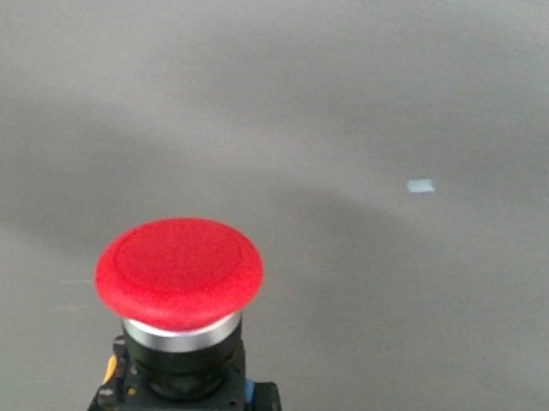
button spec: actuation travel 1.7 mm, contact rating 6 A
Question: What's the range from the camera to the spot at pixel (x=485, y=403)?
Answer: approximately 11.7 inches

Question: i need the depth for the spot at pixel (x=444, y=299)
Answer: approximately 10.5 inches

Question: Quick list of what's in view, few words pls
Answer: red mushroom-style button on black base, small pale patch, grey surface

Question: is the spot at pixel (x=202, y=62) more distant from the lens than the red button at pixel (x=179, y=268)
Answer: yes

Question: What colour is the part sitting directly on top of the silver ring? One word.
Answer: Red

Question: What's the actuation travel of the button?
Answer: The button's actuation travel is 1.7 mm.

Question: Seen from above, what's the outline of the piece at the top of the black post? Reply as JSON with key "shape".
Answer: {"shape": "round"}

